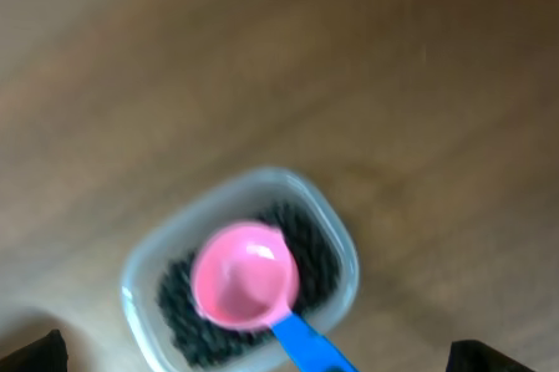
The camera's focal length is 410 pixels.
The real-world width of the pink scoop at (x=245, y=279) is close to 7.5 centimeters.
Judging by eye, the container at (x=268, y=186) is 28.6 centimeters from the camera.
In this image, the depth of the pink scoop at (x=245, y=279) is roughly 29.2 centimeters.
